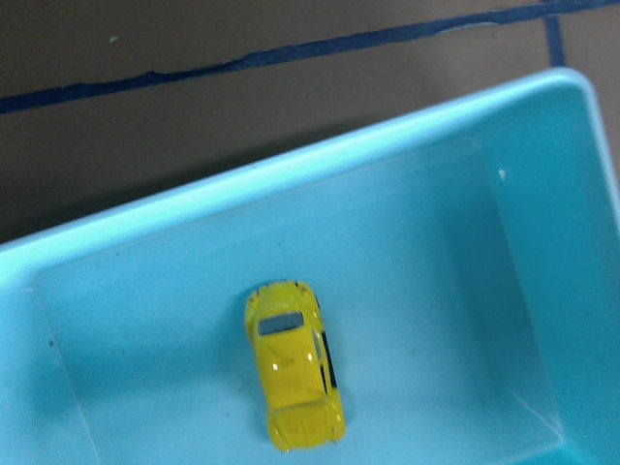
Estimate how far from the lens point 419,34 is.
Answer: Around 28.3 cm
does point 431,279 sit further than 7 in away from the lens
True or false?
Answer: True
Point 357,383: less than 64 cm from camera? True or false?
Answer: True
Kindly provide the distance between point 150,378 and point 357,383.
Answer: Around 13.6 cm
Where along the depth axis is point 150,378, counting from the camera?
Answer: Around 29.4 cm
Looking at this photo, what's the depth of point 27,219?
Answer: Around 28.8 cm
